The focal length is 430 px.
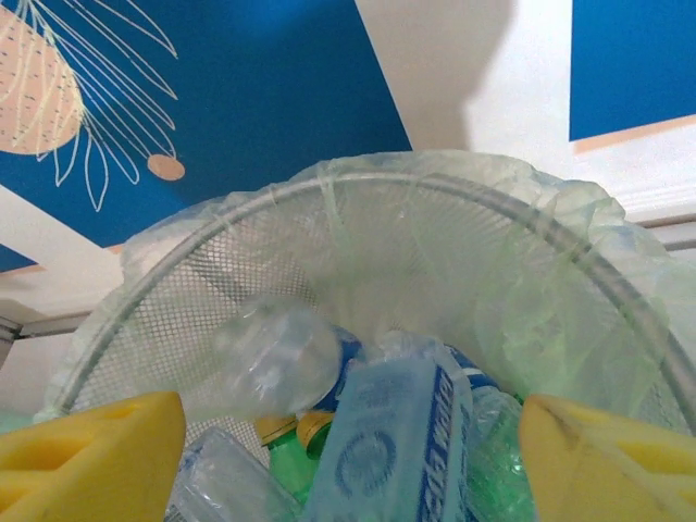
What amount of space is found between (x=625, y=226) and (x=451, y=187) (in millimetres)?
64

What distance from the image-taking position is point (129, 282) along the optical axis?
22.3 cm

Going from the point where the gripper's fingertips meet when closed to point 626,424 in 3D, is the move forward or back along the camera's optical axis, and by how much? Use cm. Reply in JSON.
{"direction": "back", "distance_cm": 1.9}

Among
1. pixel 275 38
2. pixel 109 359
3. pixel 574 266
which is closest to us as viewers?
pixel 574 266

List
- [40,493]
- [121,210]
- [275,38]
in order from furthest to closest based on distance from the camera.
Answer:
[121,210], [275,38], [40,493]

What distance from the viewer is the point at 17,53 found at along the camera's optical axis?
1.020ft

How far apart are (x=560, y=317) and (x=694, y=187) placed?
0.330 meters

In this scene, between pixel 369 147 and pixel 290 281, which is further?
pixel 369 147

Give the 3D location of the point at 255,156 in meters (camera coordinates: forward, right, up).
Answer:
(0.386, -0.082, 0.095)

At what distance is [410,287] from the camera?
25.8 cm

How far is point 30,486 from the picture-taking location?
57 millimetres

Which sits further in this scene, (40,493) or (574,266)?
(574,266)

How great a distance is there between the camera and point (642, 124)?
1.081 ft

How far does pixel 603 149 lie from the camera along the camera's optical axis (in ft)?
1.157

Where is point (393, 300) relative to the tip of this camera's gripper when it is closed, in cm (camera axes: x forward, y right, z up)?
(18.2, 2.9, 0.8)

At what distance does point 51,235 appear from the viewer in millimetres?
522

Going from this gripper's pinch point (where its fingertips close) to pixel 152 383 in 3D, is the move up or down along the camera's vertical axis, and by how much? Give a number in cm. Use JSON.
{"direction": "down", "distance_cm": 3.3}

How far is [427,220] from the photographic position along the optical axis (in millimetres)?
199

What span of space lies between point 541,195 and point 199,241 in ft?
0.542

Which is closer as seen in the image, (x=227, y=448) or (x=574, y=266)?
(x=574, y=266)

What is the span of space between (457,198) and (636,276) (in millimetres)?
72

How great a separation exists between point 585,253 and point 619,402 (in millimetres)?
51

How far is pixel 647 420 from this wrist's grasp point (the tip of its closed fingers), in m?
0.098

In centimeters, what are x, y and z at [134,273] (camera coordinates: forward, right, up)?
(22.4, -11.1, -0.7)

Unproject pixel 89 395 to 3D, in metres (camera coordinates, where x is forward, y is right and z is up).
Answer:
(0.211, -0.128, -0.067)

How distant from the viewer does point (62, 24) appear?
28.9 cm

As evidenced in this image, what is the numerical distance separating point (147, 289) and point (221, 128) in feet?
0.614
